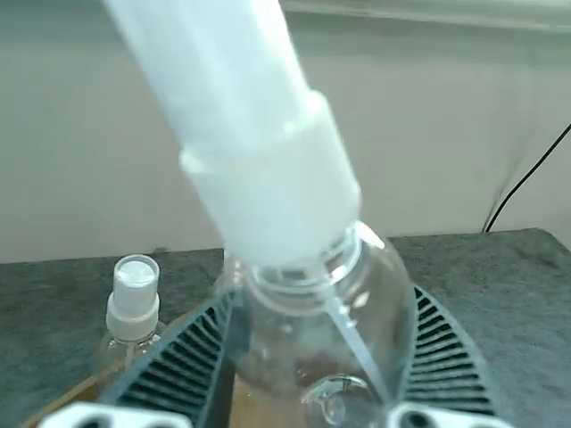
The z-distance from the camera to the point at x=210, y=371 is 9.2 cm.
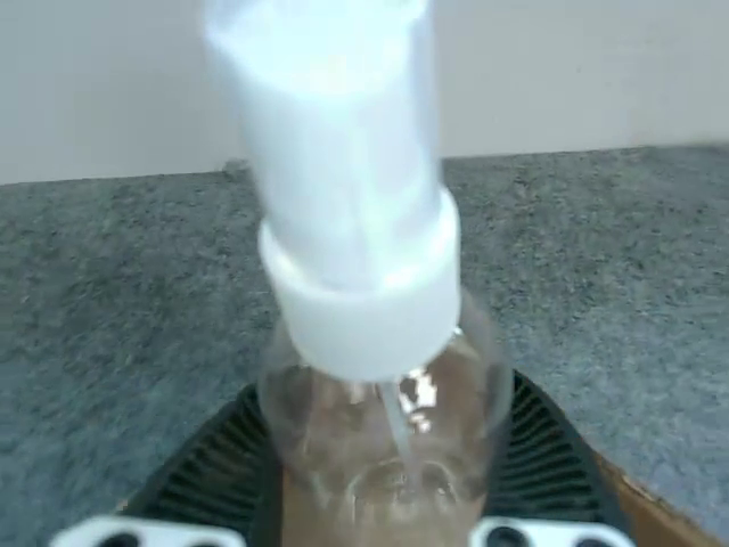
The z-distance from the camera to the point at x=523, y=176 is 25.3 cm.
